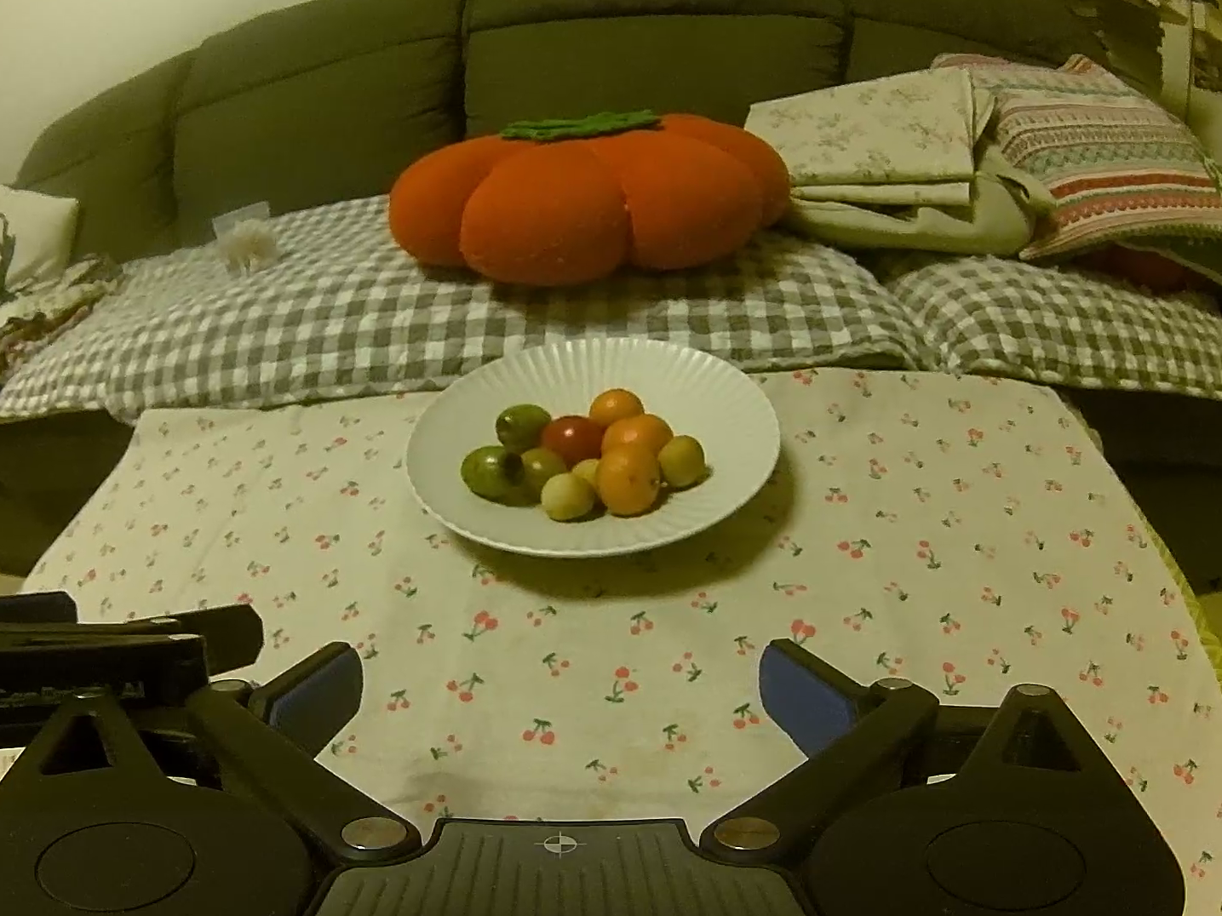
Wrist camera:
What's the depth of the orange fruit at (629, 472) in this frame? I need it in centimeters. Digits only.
31.4
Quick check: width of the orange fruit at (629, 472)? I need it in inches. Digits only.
1.3
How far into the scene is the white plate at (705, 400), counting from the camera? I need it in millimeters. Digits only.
386
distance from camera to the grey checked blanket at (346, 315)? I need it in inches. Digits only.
19.5
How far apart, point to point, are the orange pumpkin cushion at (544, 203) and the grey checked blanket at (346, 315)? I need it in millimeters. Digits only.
192
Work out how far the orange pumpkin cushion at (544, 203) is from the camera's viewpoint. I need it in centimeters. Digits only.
42.1
